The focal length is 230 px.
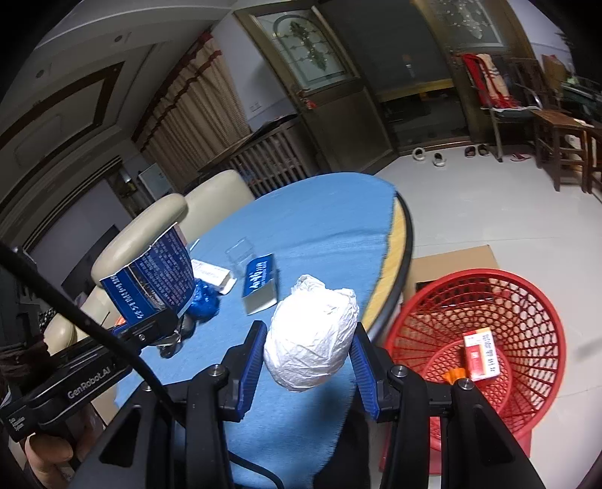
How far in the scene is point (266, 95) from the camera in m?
2.300

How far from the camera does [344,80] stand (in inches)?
65.05

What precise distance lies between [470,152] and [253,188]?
7.855ft

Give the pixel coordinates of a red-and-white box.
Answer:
(482, 353)

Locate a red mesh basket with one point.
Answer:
(527,297)

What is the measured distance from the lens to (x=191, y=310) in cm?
37.7

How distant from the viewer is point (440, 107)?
1800 millimetres

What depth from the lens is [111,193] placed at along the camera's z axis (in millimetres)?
3482

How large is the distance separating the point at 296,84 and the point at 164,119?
3.115 metres

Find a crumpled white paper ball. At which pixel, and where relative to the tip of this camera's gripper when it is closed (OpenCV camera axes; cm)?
(312, 338), offset (0.3, -0.3, -2.9)

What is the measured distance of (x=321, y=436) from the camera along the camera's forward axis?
0.549ft

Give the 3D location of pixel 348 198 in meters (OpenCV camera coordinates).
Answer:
(0.100, -0.146, 0.498)

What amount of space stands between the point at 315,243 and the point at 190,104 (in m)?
3.757

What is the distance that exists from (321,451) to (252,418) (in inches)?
3.50

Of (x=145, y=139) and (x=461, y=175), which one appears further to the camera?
(x=145, y=139)

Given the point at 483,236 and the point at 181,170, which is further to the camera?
the point at 181,170

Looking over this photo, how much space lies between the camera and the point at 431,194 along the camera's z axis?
145.8 centimetres

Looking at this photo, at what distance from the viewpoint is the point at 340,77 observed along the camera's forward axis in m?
1.649

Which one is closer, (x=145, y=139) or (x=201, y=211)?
(x=201, y=211)

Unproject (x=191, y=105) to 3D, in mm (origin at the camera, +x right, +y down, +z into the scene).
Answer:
(-1751, -2466, 2672)
